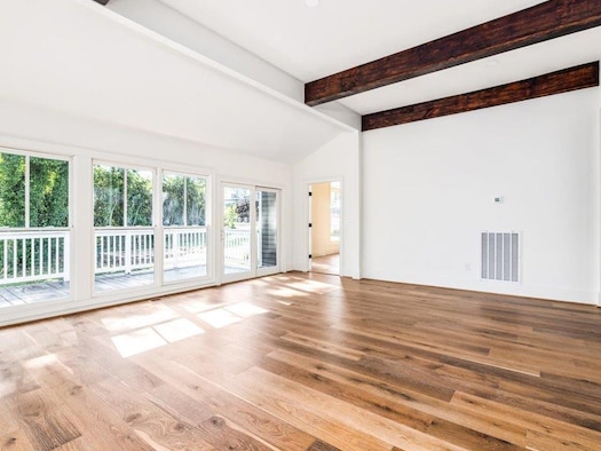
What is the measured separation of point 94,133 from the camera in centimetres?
417

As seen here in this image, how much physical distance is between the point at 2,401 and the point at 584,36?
6.06m

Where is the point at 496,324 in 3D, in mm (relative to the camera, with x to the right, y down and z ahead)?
(2119, 1069, 3344)

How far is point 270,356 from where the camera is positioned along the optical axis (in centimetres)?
263

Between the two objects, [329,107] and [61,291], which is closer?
[61,291]

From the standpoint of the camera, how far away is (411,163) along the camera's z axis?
5.59 m

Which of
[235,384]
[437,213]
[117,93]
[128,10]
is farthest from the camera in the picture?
[437,213]

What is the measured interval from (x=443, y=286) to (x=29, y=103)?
20.1ft

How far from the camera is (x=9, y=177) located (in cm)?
369

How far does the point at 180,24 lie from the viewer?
3111mm

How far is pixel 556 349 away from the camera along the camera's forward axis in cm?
266

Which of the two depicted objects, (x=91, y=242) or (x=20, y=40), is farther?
(x=91, y=242)

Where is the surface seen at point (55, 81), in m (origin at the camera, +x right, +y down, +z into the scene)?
(-2.59, -1.53, 3.44)

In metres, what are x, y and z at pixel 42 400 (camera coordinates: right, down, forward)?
(-1.63, 1.11, 2.07)

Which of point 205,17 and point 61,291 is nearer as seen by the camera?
point 205,17

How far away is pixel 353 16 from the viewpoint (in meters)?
3.09

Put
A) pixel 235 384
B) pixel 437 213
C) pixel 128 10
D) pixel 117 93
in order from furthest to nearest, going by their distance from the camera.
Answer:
1. pixel 437 213
2. pixel 117 93
3. pixel 128 10
4. pixel 235 384

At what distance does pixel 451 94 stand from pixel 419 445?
16.5 feet

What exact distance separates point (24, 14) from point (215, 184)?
3219mm

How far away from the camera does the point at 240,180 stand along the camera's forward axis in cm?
611

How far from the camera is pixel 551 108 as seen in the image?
4.28 m

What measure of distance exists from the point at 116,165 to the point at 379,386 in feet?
14.1

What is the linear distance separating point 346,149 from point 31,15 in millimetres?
4854
